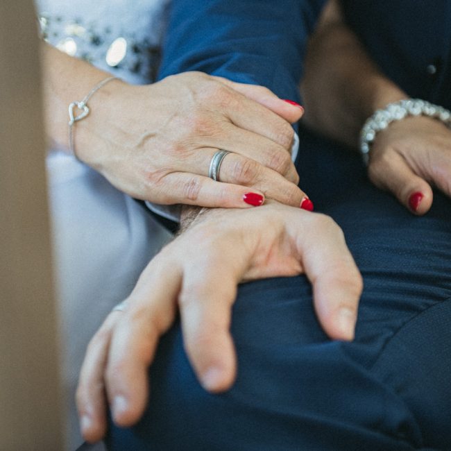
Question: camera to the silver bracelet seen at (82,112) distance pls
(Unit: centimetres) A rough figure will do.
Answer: The silver bracelet seen at (82,112) sits about 55 cm away.

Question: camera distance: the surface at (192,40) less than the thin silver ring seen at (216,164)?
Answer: no

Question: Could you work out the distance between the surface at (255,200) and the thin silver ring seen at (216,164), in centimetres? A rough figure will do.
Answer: That's roughly 4 cm.

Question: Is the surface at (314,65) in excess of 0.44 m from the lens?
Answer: yes

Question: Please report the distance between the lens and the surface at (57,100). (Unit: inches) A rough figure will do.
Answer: The camera is 22 in from the surface at (57,100).

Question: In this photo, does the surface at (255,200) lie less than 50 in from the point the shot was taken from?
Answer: yes

